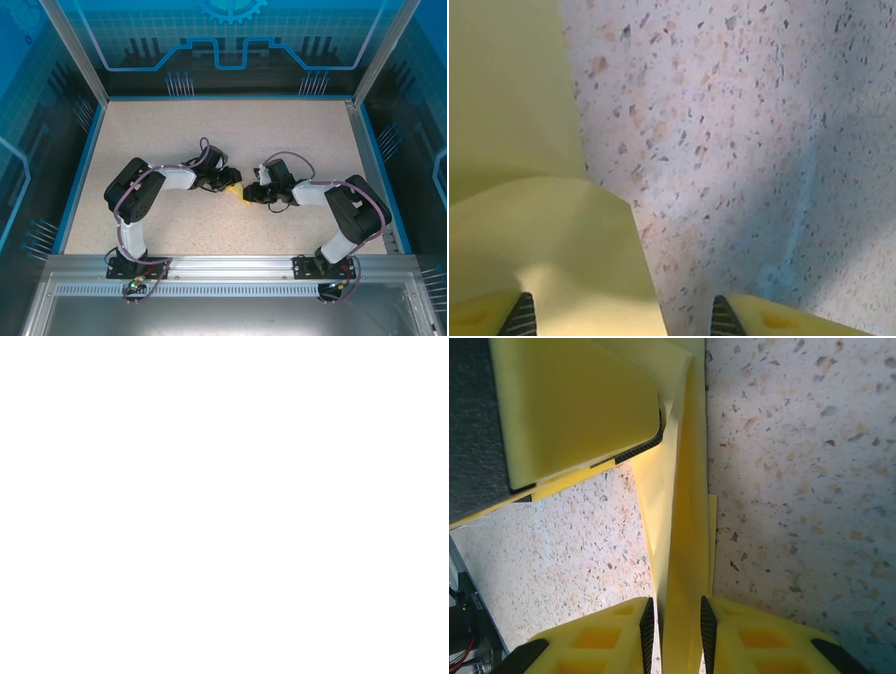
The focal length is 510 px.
Could you estimate how far the point at column 817, row 107 is from the camera?
Options: 9.1 centimeters | 17.5 centimeters
-> 17.5 centimeters
What's the z-distance of the point at column 454, row 199 from the camera?
Options: 7.8 centimeters | 2.0 centimeters | 4.0 centimeters | 1.0 centimeters
-> 7.8 centimeters
Please identify which of the point at column 777, row 19 and the point at column 810, row 61 is nearest the camera.
Options: the point at column 777, row 19 | the point at column 810, row 61
-> the point at column 777, row 19
Checking: how far is the point at column 821, row 61 from my camera right now?
Options: 11.1 centimeters | 16.8 centimeters
-> 16.8 centimeters
Who's farther from the camera here, the point at column 707, row 147 or the point at column 768, row 303?
Options: the point at column 768, row 303 | the point at column 707, row 147
-> the point at column 707, row 147
